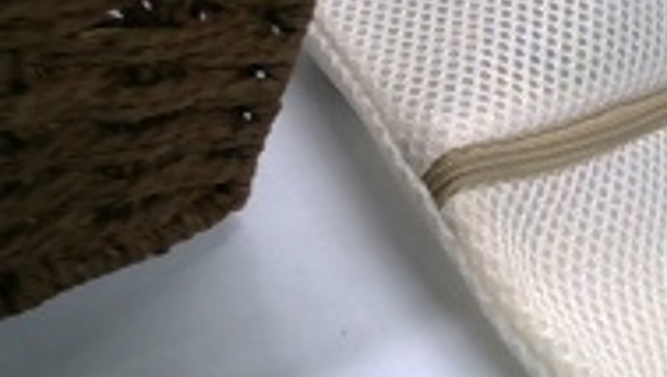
A string stretched from the surface at x=471, y=174 to the surface at x=411, y=325 would measure 4 cm.
The image puts the surface at x=471, y=174 at a depth of 20 cm.
Between the surface at x=654, y=86 and the surface at x=149, y=82, the distance is 17 cm.
